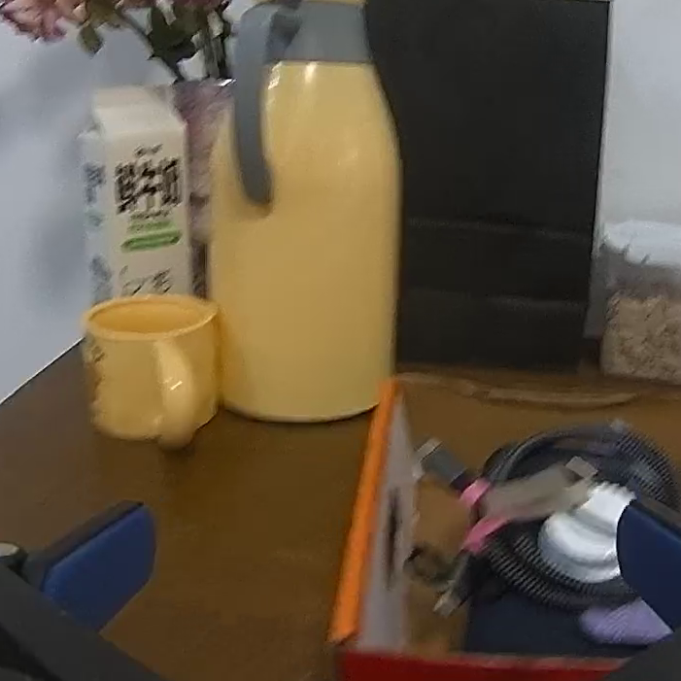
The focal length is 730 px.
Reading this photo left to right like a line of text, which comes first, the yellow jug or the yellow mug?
the yellow mug
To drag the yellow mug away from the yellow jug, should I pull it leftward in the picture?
yes
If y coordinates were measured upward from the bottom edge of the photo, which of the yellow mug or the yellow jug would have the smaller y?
the yellow mug
